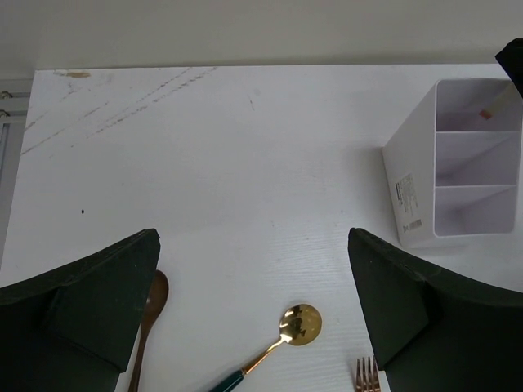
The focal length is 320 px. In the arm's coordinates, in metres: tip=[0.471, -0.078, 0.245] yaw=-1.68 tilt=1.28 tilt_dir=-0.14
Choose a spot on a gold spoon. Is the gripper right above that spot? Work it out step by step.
Gold spoon: at (300, 322)
Going straight down, the gripper lands at: (242, 291)
Error right in the picture ≈ 0.064 m
Error up in the picture ≈ -0.034 m
Picture right, in the arm's axes = (cos(yaw), sin(yaw)) = (cos(-1.68), sin(-1.68)) = (-0.109, -0.994)
Picture up, in the arm's axes = (-sin(yaw), cos(yaw)) = (0.994, -0.109)
Move = error right × picture right + error up × picture up = 0.064 × (-0.109, -0.994) + (-0.034) × (0.994, -0.109) = (-0.041, -0.060) m
Goal = tip + move = (0.471, -0.078) + (-0.041, -0.060) = (0.430, -0.138) m
Distance to move = √((-0.041)² + (-0.060)²) = 0.073 m
Lined up (within 0.02 m)? 0.073 ≥ 0.02, so no
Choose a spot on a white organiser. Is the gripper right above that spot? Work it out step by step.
White organiser: at (451, 158)
Going straight down, the gripper lands at: (242, 291)
Error right in the picture ≈ 0.242 m
Error up in the picture ≈ 0.142 m
Picture right, in the arm's axes = (cos(yaw), sin(yaw)) = (cos(-1.68), sin(-1.68)) = (-0.109, -0.994)
Picture up, in the arm's axes = (-sin(yaw), cos(yaw)) = (0.994, -0.109)
Move = error right × picture right + error up × picture up = 0.242 × (-0.109, -0.994) + 0.142 × (0.994, -0.109) = (0.115, -0.256) m
Goal = tip + move = (0.471, -0.078) + (0.115, -0.256) = (0.586, -0.334) m
Distance to move = √(0.115² + (-0.256)²) = 0.281 m
Lined up (within 0.02 m)? 0.281 ≥ 0.02, so no
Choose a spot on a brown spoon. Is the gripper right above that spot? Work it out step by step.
Brown spoon: at (158, 291)
Going straight down, the gripper lands at: (242, 291)
Error right in the picture ≈ -0.090 m
Error up in the picture ≈ -0.002 m
Picture right, in the arm's axes = (cos(yaw), sin(yaw)) = (cos(-1.68), sin(-1.68)) = (-0.109, -0.994)
Picture up, in the arm's axes = (-sin(yaw), cos(yaw)) = (0.994, -0.109)
Move = error right × picture right + error up × picture up = -0.090 × (-0.109, -0.994) + (-0.002) × (0.994, -0.109) = (0.008, 0.090) m
Goal = tip + move = (0.471, -0.078) + (0.008, 0.090) = (0.479, 0.012) m
Distance to move = √(0.008² + 0.090²) = 0.090 m
Lined up (within 0.02 m)? 0.090 ≥ 0.02, so no
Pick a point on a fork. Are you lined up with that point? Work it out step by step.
Fork: at (369, 379)
Going straight down, the gripper lands at: (242, 291)
Error right in the picture ≈ 0.138 m
Error up in the picture ≈ -0.093 m
Picture right, in the arm's axes = (cos(yaw), sin(yaw)) = (cos(-1.68), sin(-1.68)) = (-0.109, -0.994)
Picture up, in the arm's axes = (-sin(yaw), cos(yaw)) = (0.994, -0.109)
Move = error right × picture right + error up × picture up = 0.138 × (-0.109, -0.994) + (-0.093) × (0.994, -0.109) = (-0.107, -0.127) m
Goal = tip + move = (0.471, -0.078) + (-0.107, -0.127) = (0.364, -0.205) m
Distance to move = √((-0.107)² + (-0.127)²) = 0.166 m
Lined up (within 0.02 m)? 0.166 ≥ 0.02, so no
